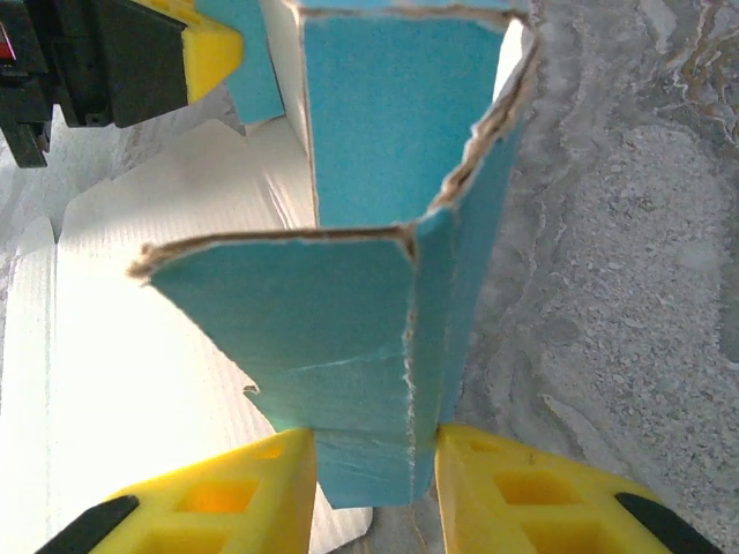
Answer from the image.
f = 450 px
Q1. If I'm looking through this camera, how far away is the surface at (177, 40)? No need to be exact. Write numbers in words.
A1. eight inches

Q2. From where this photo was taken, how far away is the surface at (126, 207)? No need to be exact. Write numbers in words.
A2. ten inches

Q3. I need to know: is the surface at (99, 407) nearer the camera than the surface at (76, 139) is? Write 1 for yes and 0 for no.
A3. 1

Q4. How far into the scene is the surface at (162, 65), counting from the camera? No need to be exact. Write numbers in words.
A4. eight inches

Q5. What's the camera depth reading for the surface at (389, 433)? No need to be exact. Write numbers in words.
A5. three inches

